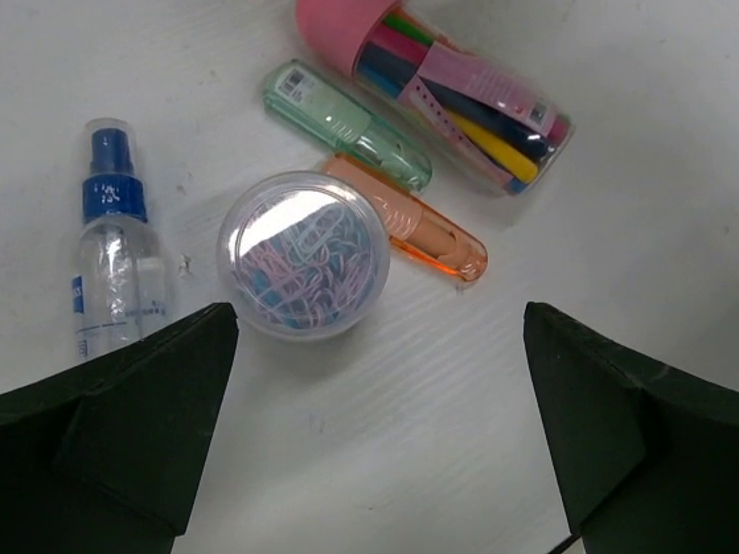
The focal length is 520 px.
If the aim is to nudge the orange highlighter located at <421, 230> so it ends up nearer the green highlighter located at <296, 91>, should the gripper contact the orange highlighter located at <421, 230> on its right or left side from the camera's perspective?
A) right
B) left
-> A) right
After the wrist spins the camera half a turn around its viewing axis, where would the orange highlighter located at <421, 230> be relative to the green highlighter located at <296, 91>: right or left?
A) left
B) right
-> A) left
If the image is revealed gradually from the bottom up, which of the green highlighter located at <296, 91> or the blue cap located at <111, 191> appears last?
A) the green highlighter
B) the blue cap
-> A) the green highlighter
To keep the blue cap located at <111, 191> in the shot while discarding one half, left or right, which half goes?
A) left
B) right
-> B) right
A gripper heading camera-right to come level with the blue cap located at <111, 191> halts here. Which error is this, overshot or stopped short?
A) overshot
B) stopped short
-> A) overshot
